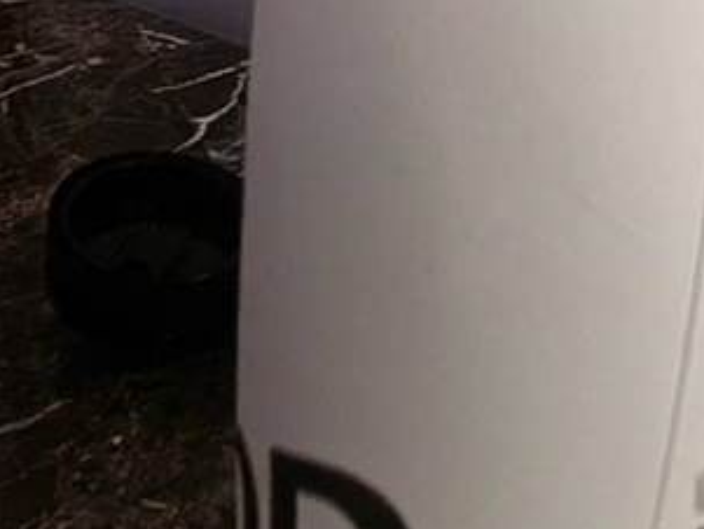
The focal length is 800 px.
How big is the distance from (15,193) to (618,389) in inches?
15.07

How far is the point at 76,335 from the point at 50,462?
0.067 meters

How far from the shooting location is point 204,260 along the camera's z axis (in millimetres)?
331

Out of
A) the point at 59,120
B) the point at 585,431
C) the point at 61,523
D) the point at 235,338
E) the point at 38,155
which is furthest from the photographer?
the point at 59,120

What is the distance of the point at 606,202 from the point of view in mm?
60

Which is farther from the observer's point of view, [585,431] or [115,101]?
[115,101]

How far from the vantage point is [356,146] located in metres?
0.068

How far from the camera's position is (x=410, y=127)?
0.215ft

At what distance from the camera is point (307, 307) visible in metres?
0.072

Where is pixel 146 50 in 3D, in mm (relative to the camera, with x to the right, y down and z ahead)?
(-148, -154, 552)

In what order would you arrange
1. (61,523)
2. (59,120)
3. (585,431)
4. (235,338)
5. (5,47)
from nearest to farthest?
(585,431)
(61,523)
(235,338)
(59,120)
(5,47)

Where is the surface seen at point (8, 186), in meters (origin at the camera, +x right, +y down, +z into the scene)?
(-0.178, -0.042, 0.389)

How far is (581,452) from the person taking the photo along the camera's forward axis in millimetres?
61

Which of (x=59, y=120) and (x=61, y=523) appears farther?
(x=59, y=120)

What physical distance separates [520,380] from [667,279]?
0.047 feet

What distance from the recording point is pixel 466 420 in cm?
6.3

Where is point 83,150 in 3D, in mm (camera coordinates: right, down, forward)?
(-150, -64, 430)

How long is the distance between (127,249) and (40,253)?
6.1 cm

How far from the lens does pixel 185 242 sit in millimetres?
339

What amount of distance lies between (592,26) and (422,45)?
0.046ft

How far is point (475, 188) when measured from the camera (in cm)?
6.3

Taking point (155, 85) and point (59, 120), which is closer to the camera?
point (59, 120)
